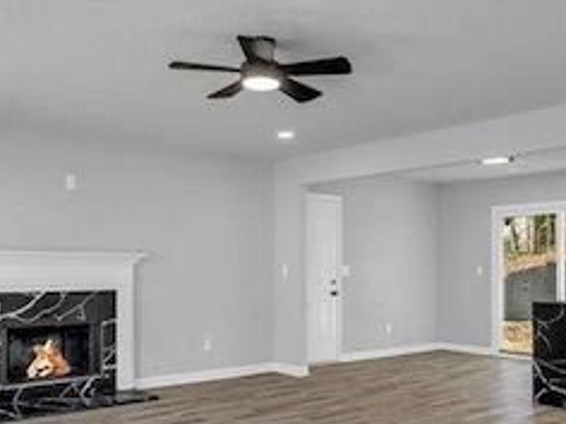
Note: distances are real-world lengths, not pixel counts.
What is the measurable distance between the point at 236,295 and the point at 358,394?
1.76 metres

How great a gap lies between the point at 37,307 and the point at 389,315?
4.93 m

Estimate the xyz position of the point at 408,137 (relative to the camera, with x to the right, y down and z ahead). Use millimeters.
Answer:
(1148, -660, 6298)

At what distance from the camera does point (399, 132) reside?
6182mm

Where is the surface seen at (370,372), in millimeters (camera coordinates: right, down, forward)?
(991, 1841, 7639)

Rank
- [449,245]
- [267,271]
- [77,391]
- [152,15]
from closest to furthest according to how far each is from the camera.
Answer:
[152,15] → [77,391] → [267,271] → [449,245]

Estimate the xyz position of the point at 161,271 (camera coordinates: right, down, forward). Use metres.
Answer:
(-1.21, 0.62, 6.77)

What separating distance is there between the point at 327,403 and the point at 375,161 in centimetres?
232

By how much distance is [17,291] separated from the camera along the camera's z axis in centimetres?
576

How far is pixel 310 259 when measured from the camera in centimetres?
845

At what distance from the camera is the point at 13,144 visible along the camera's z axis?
5.90 meters

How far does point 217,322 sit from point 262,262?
89cm

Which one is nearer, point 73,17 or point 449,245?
point 73,17

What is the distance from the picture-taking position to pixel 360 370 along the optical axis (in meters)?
7.81

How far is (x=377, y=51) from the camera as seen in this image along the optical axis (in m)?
3.94

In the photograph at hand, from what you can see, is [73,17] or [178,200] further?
[178,200]

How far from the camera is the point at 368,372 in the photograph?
25.1 ft

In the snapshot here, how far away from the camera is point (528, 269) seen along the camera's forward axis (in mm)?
8921

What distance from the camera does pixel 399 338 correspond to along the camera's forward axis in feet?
30.4

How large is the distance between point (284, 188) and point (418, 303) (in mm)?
3131

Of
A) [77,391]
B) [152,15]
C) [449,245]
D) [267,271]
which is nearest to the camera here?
[152,15]

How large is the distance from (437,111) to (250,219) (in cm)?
281
